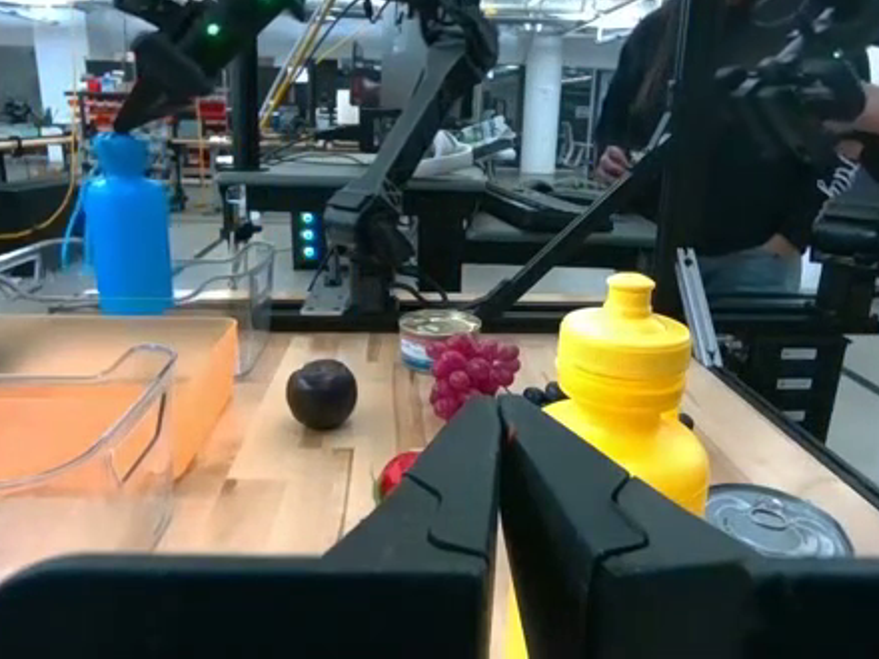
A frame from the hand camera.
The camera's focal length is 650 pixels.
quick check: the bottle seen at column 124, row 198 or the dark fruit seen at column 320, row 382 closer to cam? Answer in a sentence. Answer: The dark fruit is nearer.
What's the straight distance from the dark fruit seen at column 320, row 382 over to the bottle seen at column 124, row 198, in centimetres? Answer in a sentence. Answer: It's about 30 centimetres.
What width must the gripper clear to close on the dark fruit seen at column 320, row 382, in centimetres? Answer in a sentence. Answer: It's about 6 centimetres across.
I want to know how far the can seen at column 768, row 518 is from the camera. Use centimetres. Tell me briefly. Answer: Depth: 38 centimetres.
